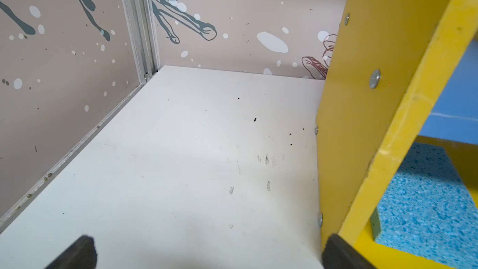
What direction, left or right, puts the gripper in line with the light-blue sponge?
Right.

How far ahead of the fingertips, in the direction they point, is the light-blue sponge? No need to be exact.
About 6 centimeters.

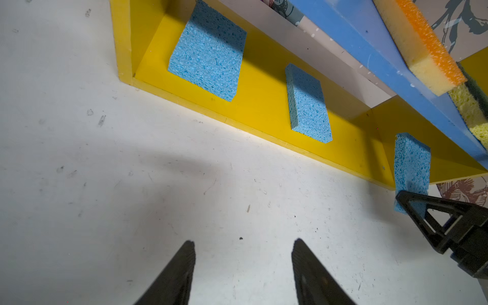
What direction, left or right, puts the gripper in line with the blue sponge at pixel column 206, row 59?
Left.

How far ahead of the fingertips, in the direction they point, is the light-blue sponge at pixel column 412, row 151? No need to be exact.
About 18 centimeters.

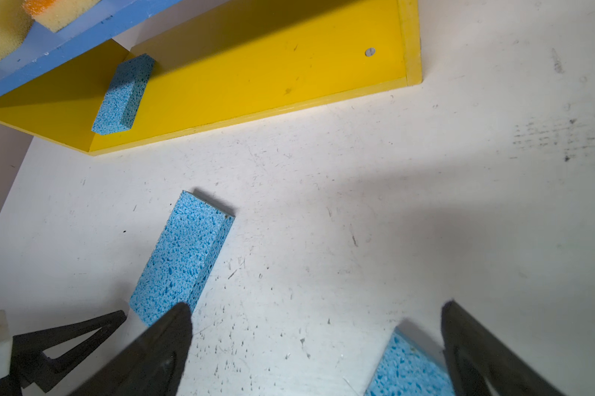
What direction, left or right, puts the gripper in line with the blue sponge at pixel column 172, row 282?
Left.

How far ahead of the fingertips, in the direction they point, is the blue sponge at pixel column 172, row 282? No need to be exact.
About 11 centimeters.

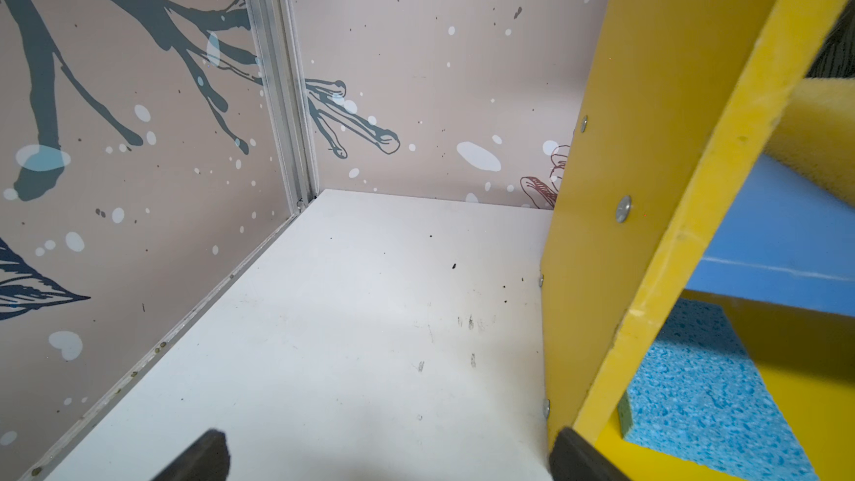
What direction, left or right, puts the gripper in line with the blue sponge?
Right.

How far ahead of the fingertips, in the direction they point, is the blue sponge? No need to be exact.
About 6 centimeters.

